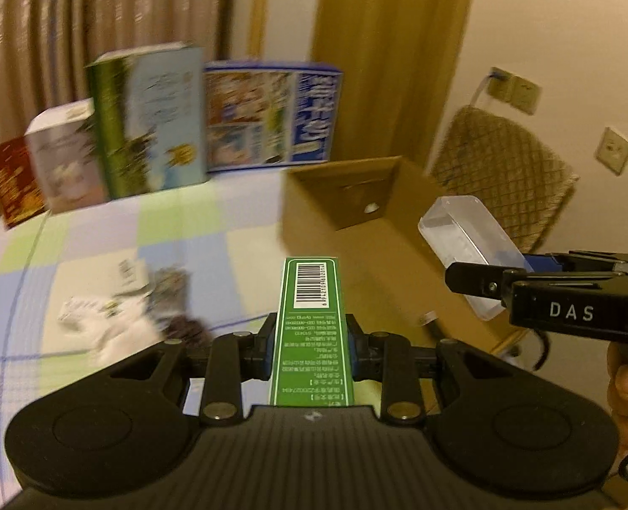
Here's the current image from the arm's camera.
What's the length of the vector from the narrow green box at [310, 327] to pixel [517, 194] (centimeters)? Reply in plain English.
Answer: The narrow green box at [310, 327] and pixel [517, 194] are 78.3 cm apart.
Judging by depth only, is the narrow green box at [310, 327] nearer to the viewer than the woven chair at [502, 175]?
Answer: Yes
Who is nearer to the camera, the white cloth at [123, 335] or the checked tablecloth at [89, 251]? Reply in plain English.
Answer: Between the white cloth at [123, 335] and the checked tablecloth at [89, 251], the one closer to the camera is the white cloth.
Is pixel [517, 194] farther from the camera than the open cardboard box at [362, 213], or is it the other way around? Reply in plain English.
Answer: Between pixel [517, 194] and the open cardboard box at [362, 213], the more distant from the lens is pixel [517, 194].
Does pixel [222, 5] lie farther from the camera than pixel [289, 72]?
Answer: Yes
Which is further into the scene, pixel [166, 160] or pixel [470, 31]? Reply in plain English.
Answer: Of pixel [166, 160] and pixel [470, 31], the camera is farther from pixel [470, 31].
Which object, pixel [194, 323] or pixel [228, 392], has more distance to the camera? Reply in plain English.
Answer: In this photo, of pixel [194, 323] and pixel [228, 392], the more distant one is pixel [194, 323].
